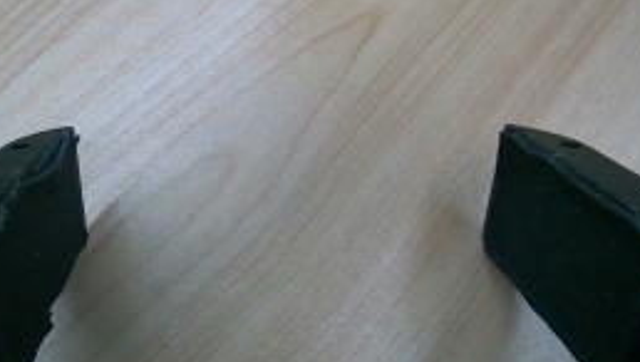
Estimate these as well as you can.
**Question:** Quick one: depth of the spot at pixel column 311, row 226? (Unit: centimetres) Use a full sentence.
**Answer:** The spot at pixel column 311, row 226 has a depth from the camera of 10.5 cm.

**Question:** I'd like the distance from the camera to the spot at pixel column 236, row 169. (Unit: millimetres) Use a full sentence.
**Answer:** Looking through the camera, the spot at pixel column 236, row 169 is about 108 mm away.

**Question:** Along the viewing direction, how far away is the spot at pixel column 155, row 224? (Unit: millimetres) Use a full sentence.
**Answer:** In camera coordinates, the spot at pixel column 155, row 224 has a depth of 101 mm.

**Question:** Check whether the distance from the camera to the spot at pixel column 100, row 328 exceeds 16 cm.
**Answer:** no

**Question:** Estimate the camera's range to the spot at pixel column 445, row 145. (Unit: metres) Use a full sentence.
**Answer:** Measured from the camera, the spot at pixel column 445, row 145 is 0.116 m away.

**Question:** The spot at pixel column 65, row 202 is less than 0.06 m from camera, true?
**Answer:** no

